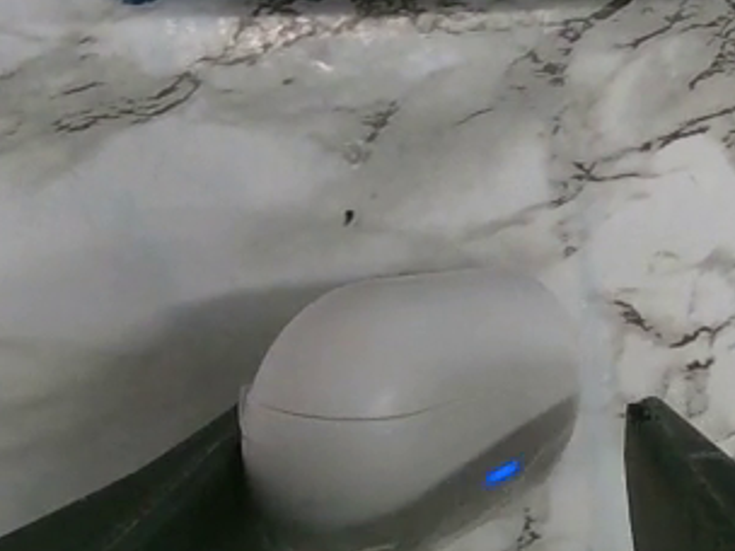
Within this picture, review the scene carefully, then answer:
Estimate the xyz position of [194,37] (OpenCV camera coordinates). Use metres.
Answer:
(-0.025, -0.035, 0.145)

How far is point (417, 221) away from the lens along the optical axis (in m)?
0.162

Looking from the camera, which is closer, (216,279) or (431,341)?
(431,341)

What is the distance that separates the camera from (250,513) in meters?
0.131

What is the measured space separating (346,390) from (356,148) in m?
0.050

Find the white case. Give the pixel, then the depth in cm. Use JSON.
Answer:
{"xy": [409, 409], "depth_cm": 12.2}

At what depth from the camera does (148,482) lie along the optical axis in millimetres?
109

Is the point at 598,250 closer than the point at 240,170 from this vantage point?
No

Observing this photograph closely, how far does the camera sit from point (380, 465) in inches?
4.79

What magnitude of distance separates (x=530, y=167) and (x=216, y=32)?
5.9cm

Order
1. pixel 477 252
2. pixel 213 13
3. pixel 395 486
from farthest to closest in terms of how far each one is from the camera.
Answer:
pixel 477 252 > pixel 213 13 > pixel 395 486

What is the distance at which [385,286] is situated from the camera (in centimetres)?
13.5

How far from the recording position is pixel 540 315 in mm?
140

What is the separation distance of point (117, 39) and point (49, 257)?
1.28 inches

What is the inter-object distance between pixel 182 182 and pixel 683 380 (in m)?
0.106

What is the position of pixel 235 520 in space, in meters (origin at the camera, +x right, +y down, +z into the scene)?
(-0.017, 0.032, 0.125)

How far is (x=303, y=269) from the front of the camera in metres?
0.156

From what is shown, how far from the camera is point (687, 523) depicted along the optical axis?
0.094 metres
